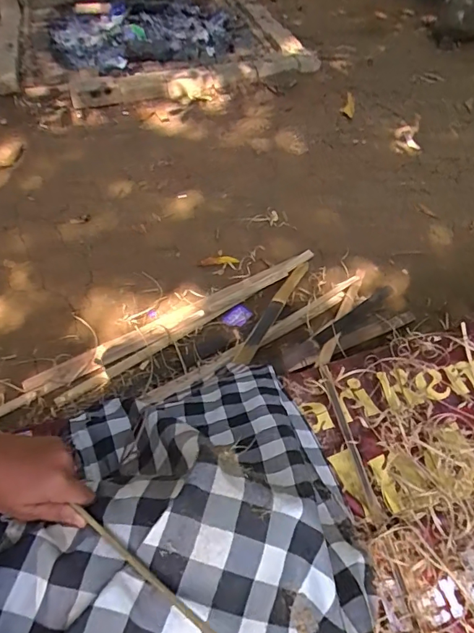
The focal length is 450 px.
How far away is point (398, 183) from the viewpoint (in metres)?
1.657

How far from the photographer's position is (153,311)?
1355mm

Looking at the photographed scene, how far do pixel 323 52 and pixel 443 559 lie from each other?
6.935 feet

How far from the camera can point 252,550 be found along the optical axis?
395mm

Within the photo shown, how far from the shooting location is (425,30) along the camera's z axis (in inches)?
89.02

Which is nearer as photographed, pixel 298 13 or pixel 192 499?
pixel 192 499

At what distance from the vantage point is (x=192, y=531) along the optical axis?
1.301 ft

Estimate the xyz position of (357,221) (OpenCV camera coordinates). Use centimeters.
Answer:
(40.0, -31.6, 150.3)

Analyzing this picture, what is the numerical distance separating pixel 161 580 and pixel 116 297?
3.634ft

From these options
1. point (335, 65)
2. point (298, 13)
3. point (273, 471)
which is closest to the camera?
point (273, 471)

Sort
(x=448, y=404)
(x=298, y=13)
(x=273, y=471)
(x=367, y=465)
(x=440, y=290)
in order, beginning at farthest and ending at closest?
(x=298, y=13)
(x=440, y=290)
(x=448, y=404)
(x=367, y=465)
(x=273, y=471)

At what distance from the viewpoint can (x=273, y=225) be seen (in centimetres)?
155.7

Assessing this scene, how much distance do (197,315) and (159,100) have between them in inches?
50.72

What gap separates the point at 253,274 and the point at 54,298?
0.636m

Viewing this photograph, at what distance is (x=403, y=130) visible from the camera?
177.9 centimetres

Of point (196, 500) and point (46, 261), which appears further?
point (46, 261)

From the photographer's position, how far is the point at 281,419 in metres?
0.603

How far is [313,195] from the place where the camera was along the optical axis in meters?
1.602

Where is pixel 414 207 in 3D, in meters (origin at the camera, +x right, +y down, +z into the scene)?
(0.616, -0.378, 1.565)

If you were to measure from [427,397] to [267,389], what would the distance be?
0.256m

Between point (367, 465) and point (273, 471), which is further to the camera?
point (367, 465)

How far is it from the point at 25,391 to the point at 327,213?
1.093m

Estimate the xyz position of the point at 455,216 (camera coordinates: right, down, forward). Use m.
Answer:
(0.746, -0.342, 1.546)
